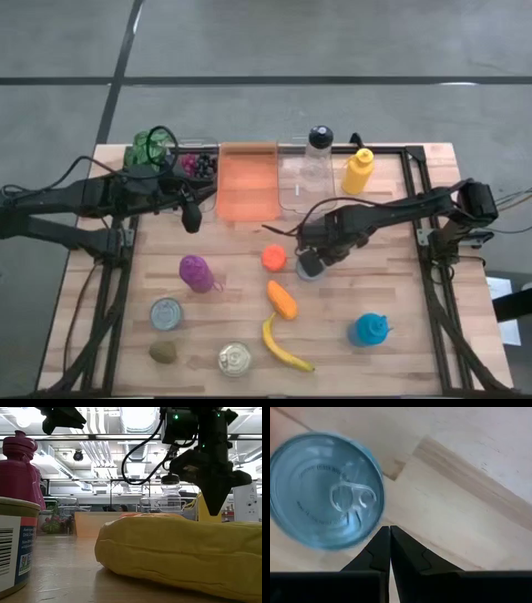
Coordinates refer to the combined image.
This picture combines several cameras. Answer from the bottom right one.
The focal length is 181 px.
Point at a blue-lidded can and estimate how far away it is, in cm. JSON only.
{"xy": [322, 490], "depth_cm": 12.4}
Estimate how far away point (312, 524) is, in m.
0.129
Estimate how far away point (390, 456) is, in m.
0.144
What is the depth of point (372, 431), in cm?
13.8
